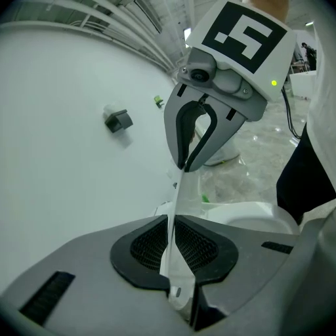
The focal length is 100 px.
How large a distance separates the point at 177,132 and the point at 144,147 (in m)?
0.828

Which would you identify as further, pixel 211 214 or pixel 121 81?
pixel 121 81

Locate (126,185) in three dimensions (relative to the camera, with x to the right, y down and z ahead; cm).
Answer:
(-27.2, 11.6, 63.1)

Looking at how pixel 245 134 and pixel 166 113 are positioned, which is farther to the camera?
pixel 245 134

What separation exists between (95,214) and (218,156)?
1.385 meters

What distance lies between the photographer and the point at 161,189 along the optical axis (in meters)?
0.924

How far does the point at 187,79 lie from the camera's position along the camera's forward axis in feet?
0.301

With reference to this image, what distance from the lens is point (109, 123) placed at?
2.005 feet

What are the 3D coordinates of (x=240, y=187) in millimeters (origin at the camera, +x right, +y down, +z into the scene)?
(718, 194, 841)

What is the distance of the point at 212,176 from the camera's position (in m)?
1.173

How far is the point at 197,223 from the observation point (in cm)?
8.4

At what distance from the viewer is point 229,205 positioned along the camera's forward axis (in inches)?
16.42

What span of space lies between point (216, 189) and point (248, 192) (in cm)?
33.1

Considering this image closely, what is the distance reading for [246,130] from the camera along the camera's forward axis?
1398 mm

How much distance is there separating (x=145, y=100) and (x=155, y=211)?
4.575 feet

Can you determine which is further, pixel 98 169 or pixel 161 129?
pixel 161 129

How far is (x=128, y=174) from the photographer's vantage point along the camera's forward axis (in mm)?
666

